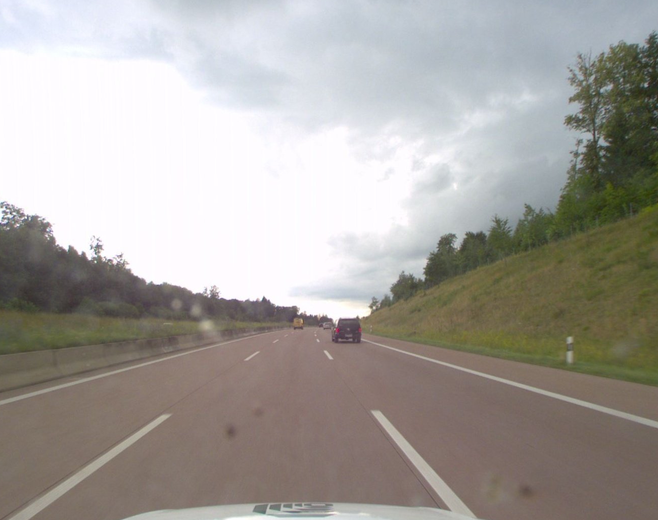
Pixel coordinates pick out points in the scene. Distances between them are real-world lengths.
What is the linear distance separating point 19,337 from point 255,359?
30.6 ft

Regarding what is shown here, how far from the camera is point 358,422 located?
7.15 meters

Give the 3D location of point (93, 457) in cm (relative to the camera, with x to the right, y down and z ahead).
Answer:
(-268, 219, 511)

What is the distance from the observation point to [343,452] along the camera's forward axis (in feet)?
17.8

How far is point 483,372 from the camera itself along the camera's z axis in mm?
14257

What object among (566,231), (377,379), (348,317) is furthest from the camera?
(566,231)

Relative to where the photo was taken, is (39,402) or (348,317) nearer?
(39,402)

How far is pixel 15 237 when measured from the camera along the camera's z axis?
250ft

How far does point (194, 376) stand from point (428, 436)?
28.5 feet

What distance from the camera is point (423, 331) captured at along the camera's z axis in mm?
45637

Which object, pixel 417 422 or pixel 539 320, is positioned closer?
pixel 417 422

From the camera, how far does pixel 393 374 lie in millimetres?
13775

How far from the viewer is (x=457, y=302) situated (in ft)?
187

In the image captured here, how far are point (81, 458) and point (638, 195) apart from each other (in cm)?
6151

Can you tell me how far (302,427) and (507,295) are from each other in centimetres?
4092

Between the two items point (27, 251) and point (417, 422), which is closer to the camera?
point (417, 422)

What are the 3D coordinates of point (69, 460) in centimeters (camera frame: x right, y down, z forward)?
(-288, 218, 497)

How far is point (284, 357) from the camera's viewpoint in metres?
20.2

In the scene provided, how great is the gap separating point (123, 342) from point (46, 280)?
6887 centimetres

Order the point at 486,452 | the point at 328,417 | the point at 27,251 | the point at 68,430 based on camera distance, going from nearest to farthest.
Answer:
the point at 486,452
the point at 68,430
the point at 328,417
the point at 27,251

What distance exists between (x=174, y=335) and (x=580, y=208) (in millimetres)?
37307

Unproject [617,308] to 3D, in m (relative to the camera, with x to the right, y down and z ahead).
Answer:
(13.70, 2.43, 24.76)

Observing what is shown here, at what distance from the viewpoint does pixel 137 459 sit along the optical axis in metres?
5.04
